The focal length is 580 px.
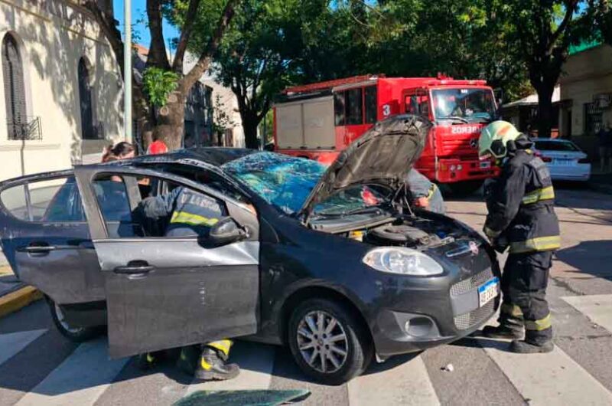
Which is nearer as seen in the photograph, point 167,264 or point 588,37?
point 167,264

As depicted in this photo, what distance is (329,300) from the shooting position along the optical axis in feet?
12.6

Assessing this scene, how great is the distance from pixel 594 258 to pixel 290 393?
513 cm

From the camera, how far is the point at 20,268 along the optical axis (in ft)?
14.6

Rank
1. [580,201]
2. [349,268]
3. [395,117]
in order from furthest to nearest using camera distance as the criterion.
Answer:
[580,201] > [395,117] > [349,268]

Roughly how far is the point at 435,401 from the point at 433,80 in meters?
10.8

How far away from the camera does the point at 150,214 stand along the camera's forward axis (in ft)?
14.5

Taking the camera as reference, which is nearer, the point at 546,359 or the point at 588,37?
the point at 546,359

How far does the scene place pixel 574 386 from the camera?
3766 mm

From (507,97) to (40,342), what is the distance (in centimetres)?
3141

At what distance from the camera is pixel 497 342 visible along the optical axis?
4555 mm

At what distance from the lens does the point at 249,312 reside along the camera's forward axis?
3.99 meters

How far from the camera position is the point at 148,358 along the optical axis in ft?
14.4

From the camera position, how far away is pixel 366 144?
4094 mm

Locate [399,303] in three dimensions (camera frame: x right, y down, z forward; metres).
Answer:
(0.59, 0.63, 3.65)

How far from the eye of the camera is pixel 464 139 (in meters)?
13.1

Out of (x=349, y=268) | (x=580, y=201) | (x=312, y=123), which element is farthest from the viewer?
(x=312, y=123)

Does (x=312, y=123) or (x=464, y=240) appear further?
(x=312, y=123)

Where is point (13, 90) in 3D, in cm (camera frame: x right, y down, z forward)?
(-667, -256, 1323)

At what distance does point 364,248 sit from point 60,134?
1313cm

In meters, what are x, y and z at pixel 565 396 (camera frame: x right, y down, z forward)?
(1.63, 1.21, 3.63)

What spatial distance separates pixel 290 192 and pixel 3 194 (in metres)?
2.45

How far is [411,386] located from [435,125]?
9.73 meters
